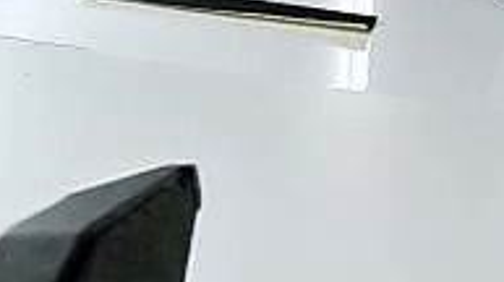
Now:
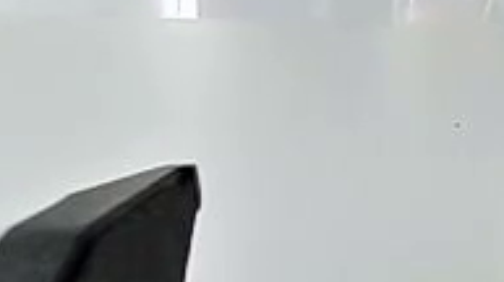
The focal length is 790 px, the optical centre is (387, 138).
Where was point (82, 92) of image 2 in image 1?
[317, 167]
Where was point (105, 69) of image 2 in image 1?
[337, 145]
